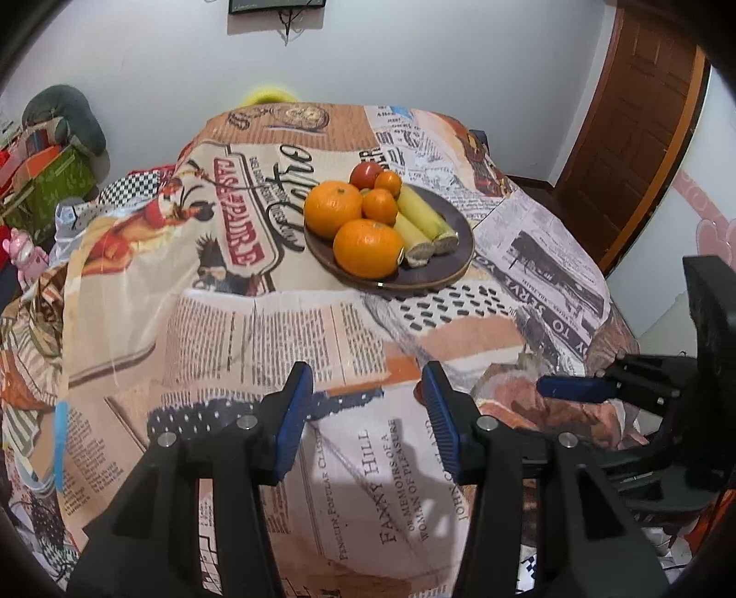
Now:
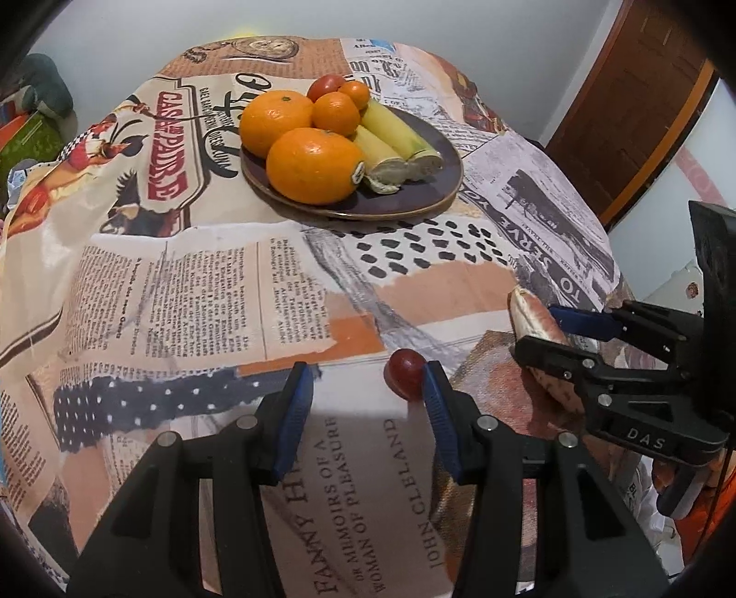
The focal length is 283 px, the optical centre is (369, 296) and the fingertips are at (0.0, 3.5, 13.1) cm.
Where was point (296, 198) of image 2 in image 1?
[356, 274]
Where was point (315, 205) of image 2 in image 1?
[370, 279]
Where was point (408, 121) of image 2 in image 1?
[431, 202]
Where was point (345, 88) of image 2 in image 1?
[383, 179]
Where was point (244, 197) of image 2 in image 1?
[314, 269]
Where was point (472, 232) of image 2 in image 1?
[482, 292]
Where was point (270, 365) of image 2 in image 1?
[348, 389]
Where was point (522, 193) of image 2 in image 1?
[523, 253]
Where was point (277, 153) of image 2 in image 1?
[343, 242]
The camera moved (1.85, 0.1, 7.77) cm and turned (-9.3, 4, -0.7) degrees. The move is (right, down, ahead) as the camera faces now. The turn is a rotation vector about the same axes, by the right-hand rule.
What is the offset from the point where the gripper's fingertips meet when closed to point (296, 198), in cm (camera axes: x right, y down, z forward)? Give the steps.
Same point in image 1: (356, 274)
Lens distortion: too large to triangulate
Depth ≈ 16.3 cm
Right of the camera ≈ -4.5 cm
Down from the camera ≈ -6.0 cm
Offset = (right, down, depth) - fingertips = (-4.5, -6.0, 16.3) - (0.0, 3.5, 13.1) = (-4.5, -9.5, 3.2) cm
Would the fingertips close on that exact spot? no
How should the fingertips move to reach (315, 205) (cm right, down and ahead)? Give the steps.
Same point in image 1: (370, 279)
Lens distortion: too large to triangulate
Depth ≈ 17.2 cm
Right of the camera ≈ -3.4 cm
Down from the camera ≈ -5.8 cm
Offset = (right, down, depth) - fingertips = (-3.4, -5.8, 17.2) - (0.0, 3.5, 13.1) = (-3.4, -9.3, 4.1) cm
Would the fingertips close on that exact spot? no
